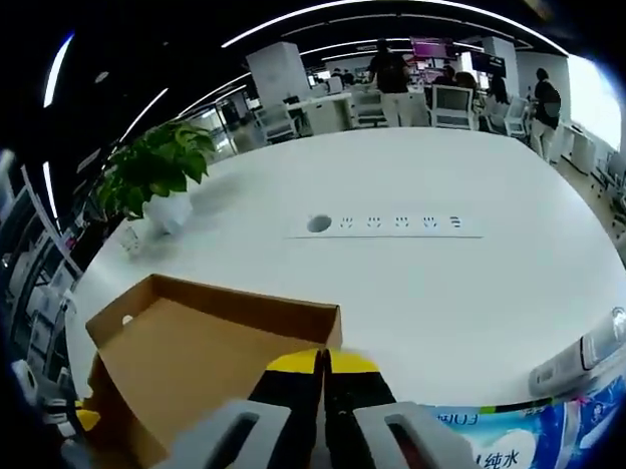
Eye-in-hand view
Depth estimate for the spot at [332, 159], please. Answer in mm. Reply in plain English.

In camera coordinates, the spot at [332, 159] has a depth of 575 mm.

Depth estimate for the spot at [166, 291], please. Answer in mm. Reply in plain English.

In camera coordinates, the spot at [166, 291] has a depth of 249 mm.

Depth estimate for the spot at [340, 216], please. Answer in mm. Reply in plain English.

In camera coordinates, the spot at [340, 216] has a depth of 356 mm.

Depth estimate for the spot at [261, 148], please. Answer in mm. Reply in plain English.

In camera coordinates, the spot at [261, 148] has a depth of 951 mm.

